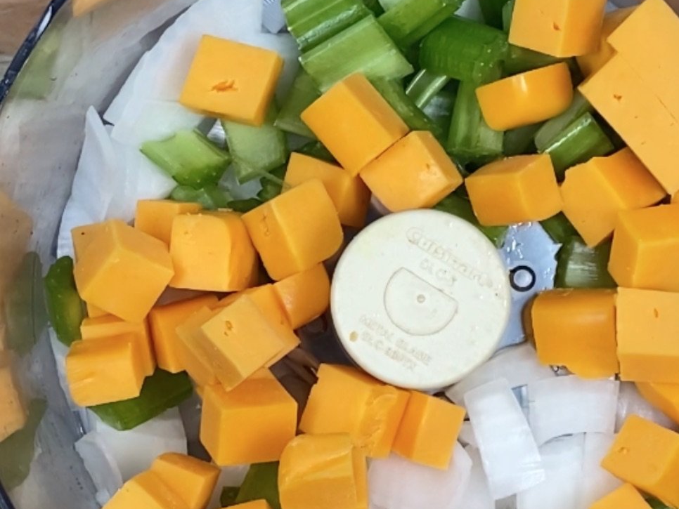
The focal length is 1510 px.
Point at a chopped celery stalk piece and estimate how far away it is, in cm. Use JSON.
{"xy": [355, 56], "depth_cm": 36.8}
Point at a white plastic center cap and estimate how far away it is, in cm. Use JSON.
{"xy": [420, 298], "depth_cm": 36.6}
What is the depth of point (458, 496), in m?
0.369
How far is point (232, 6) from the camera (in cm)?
37.6
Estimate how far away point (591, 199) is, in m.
0.368
